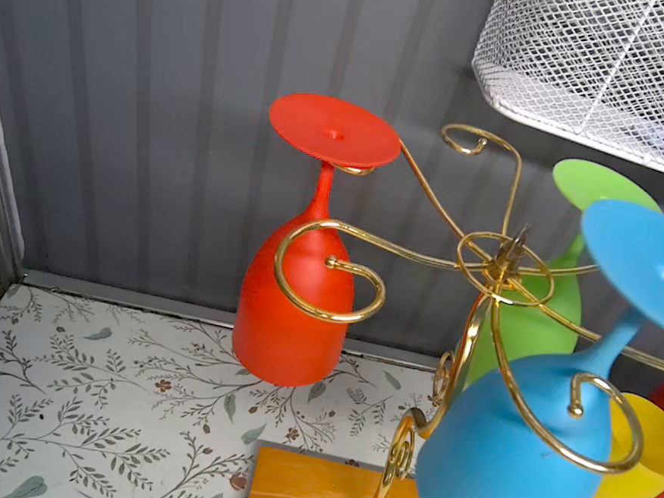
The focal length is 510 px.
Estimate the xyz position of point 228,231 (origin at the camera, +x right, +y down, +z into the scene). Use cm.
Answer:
(-11.5, -1.6, 59.7)

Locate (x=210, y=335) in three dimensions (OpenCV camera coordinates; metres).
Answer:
(-0.139, 0.097, 0.604)

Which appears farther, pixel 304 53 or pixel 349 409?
pixel 349 409

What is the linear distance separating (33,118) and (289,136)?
37.2cm

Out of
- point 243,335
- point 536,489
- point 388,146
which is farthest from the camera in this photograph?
point 243,335

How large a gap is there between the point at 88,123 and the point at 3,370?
0.784 feet

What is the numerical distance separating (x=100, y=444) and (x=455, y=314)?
42.5 cm

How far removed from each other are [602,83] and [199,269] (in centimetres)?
46.7

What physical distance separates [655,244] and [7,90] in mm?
554

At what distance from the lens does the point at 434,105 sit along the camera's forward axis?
1.631 feet

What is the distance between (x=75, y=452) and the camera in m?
0.469

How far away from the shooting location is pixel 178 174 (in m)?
0.558

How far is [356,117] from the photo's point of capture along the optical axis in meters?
0.313

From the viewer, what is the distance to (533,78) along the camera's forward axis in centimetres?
34.8

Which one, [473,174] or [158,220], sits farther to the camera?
[158,220]

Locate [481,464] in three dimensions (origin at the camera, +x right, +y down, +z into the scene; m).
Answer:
(0.071, 0.095, 0.229)

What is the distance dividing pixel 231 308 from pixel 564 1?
19.32 inches

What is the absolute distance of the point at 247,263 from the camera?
62.4cm

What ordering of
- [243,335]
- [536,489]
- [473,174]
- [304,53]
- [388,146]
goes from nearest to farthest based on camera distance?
[536,489] < [388,146] < [243,335] < [304,53] < [473,174]

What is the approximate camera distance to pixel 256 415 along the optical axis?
21.26 inches

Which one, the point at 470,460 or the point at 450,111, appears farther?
the point at 450,111

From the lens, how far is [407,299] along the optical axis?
64.1cm

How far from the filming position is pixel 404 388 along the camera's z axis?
0.616 metres
